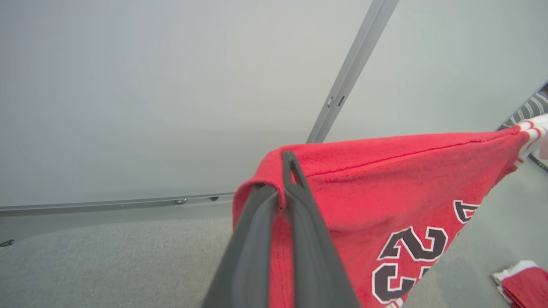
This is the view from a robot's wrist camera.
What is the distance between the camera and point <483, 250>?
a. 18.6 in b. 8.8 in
a
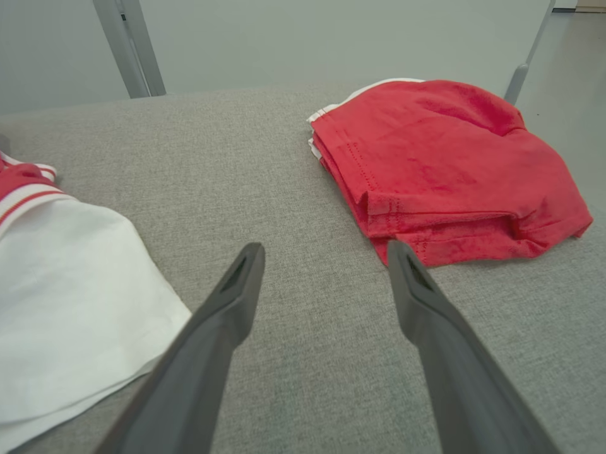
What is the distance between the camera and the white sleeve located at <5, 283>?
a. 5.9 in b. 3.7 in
a
